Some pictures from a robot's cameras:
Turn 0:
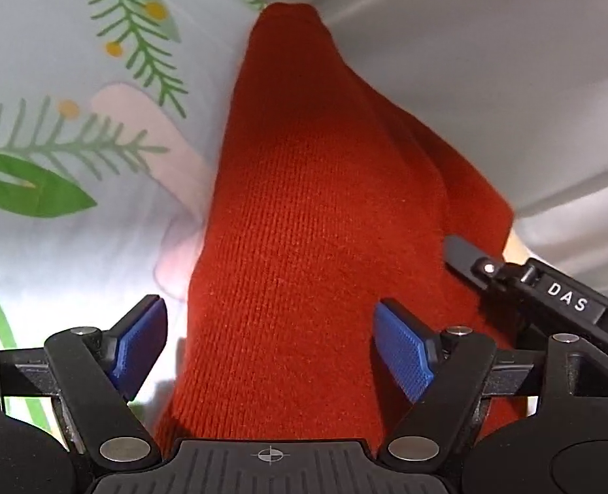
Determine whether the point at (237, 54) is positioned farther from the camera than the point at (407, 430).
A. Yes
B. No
A.

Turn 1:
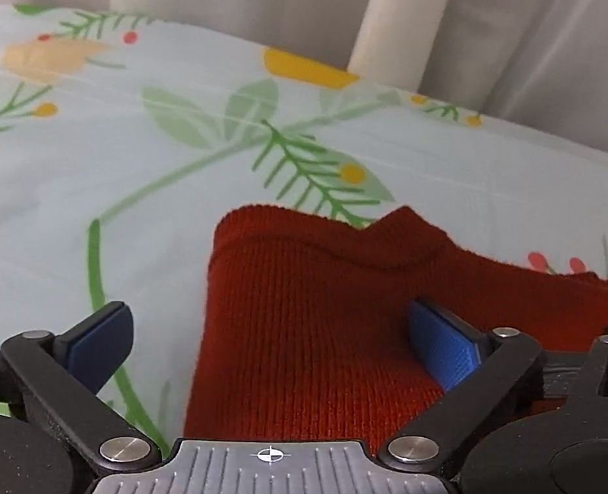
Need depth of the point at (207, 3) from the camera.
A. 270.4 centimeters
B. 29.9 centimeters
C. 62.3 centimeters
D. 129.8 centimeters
B.

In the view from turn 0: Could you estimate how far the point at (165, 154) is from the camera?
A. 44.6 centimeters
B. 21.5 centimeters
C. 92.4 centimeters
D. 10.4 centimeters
B.

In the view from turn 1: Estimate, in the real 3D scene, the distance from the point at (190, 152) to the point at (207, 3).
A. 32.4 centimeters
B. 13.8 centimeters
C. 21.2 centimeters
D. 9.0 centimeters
B.

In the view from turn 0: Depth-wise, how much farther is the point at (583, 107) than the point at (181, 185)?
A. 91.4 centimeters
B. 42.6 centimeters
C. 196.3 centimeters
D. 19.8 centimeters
D.

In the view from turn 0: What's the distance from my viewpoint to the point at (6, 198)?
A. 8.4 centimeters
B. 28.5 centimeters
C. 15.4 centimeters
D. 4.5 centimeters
C.

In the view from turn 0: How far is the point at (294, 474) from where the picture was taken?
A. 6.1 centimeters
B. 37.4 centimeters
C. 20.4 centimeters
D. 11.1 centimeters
A.

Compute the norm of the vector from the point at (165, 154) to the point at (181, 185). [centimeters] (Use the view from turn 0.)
1.6 centimeters

